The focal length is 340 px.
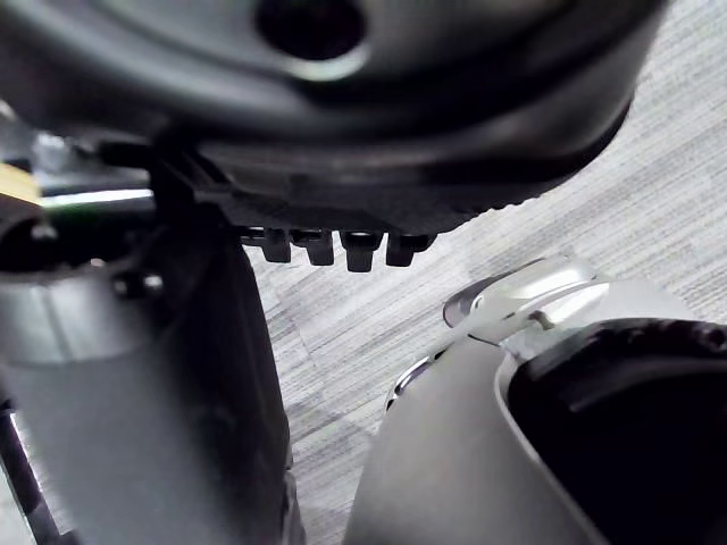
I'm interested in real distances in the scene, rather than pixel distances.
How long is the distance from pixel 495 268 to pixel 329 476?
0.54 meters

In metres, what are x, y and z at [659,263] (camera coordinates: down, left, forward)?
(-0.022, -0.485, 0.568)

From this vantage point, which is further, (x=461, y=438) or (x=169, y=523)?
(x=461, y=438)

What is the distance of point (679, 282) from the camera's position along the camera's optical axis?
560mm

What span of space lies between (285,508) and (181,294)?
7.2 centimetres

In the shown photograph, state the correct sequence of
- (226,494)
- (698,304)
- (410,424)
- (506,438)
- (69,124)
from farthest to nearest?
(698,304)
(410,424)
(506,438)
(226,494)
(69,124)

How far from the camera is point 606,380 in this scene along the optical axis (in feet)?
0.43

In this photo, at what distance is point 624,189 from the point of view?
0.58 meters

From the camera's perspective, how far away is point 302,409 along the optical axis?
0.73 meters

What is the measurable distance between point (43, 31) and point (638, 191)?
0.74m

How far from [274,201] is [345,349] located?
663 millimetres

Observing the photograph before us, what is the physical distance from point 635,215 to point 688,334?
0.57 meters

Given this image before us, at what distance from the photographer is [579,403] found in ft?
0.42

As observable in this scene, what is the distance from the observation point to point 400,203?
0.07 metres

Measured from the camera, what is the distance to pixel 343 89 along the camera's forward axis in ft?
0.14

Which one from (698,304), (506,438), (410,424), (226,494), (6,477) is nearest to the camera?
(226,494)

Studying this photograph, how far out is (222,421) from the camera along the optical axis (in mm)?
62

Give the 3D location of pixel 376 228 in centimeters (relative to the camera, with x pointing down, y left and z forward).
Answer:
(-1.2, -0.2, 8.7)

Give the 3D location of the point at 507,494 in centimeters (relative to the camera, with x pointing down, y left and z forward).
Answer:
(5.5, -3.5, 8.7)

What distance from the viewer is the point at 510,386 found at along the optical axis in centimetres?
14.0

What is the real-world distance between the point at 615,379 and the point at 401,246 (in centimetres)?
9.6

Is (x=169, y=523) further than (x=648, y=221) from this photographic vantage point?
No

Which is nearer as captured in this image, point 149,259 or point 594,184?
point 149,259
